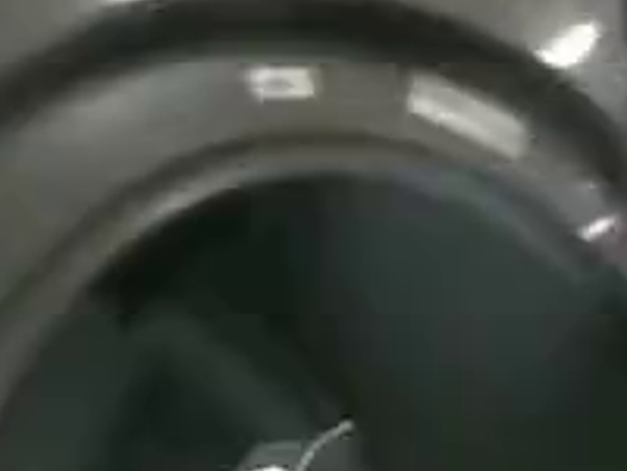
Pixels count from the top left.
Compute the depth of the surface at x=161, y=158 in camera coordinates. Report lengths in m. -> That's 0.436 m.
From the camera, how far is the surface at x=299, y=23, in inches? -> Roughly 18.9 in.
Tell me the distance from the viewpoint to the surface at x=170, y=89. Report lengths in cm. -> Approximately 44.8 cm.
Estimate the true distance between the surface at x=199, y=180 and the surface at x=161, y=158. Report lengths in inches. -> Close to 0.7 in.
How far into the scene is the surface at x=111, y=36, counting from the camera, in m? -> About 0.439 m from the camera.
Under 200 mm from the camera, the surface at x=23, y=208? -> no
